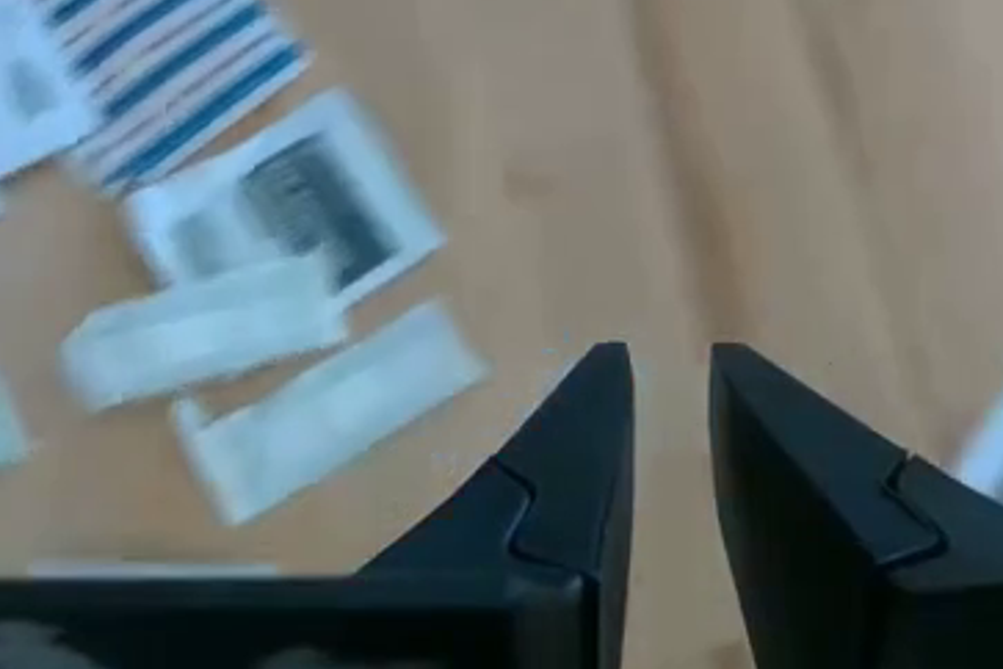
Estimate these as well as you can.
Toward the thin white packet at [250, 316], the small white packet at [305, 192] must move in the image in this vertical direction: down.
To be horizontally centred in the photo, the small white packet at [305, 192] would need to move right.
